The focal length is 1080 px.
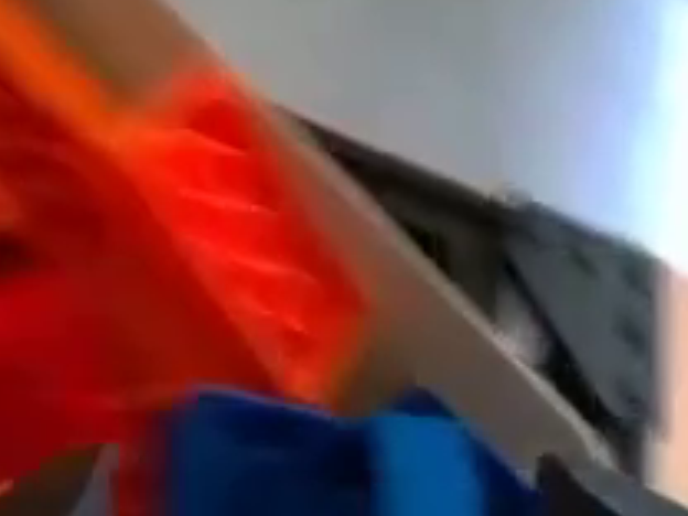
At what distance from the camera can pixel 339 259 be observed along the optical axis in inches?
8.32

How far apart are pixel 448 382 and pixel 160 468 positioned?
0.230 feet

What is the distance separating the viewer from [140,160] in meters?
0.194

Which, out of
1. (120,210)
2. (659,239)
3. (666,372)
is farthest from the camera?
(659,239)

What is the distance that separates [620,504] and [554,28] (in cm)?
175.6

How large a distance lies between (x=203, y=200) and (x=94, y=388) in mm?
40

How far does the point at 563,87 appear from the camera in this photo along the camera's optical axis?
1.740 m

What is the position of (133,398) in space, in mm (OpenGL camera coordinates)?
(-39, -26, -193)

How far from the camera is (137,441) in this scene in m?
0.192

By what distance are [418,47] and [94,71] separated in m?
1.423

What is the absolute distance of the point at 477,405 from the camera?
0.232 m

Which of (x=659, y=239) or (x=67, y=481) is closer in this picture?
(x=67, y=481)

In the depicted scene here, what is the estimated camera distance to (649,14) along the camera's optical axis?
1.919 meters

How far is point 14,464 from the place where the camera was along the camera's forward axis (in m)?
0.181

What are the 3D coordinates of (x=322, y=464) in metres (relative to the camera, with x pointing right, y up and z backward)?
(-0.004, -0.036, -0.185)

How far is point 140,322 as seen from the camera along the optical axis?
197mm

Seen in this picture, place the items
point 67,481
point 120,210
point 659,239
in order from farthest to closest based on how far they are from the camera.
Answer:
point 659,239, point 120,210, point 67,481

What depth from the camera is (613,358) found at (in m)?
0.328

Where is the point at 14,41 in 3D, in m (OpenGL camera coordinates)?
(-0.065, 0.043, -0.209)

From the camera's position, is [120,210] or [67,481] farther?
[120,210]

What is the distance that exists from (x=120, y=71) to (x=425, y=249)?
12.6cm

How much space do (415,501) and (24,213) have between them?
9.0cm
